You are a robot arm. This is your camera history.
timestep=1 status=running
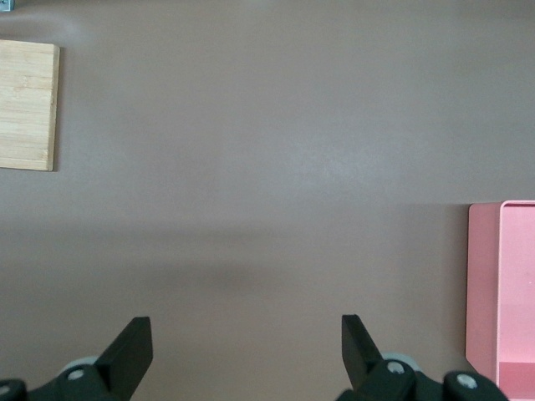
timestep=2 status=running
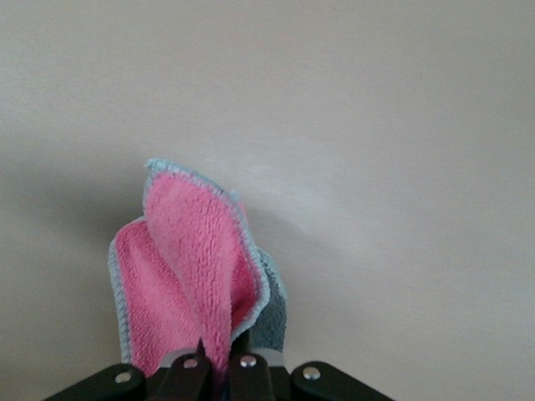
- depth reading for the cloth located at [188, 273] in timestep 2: 135 mm
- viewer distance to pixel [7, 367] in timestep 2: 225 mm
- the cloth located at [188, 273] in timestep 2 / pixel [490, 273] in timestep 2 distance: 219 mm
